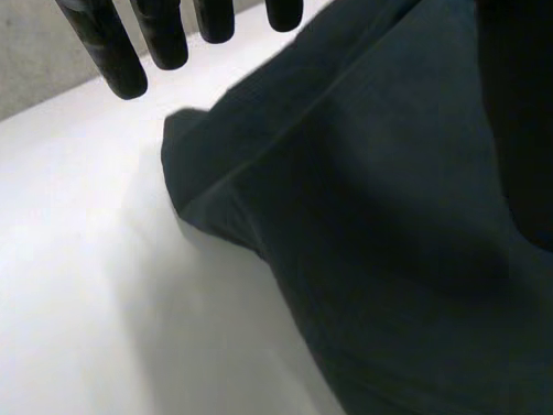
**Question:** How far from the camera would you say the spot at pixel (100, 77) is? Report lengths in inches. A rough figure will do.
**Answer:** 24 inches.

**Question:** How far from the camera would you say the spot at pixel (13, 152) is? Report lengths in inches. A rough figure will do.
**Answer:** 19 inches.

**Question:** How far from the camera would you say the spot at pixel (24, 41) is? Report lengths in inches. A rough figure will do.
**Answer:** 22 inches.

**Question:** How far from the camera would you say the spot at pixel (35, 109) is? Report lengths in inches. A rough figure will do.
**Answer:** 22 inches.

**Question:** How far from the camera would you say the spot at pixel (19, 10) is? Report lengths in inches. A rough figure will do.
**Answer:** 21 inches.

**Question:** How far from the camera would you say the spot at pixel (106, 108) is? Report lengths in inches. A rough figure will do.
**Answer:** 20 inches.

